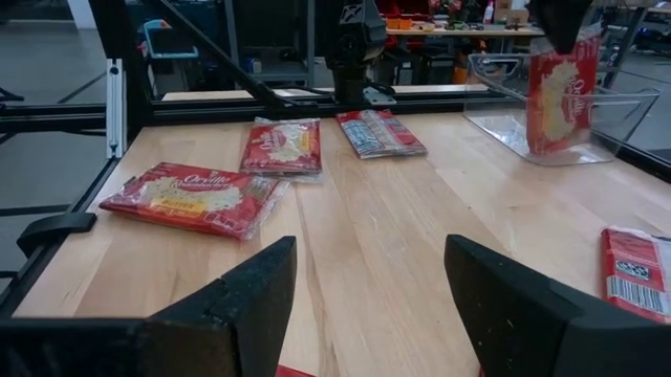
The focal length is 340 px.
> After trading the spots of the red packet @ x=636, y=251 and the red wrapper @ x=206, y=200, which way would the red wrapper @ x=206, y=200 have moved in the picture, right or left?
right
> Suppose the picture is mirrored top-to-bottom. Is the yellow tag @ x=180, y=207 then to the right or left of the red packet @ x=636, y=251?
left
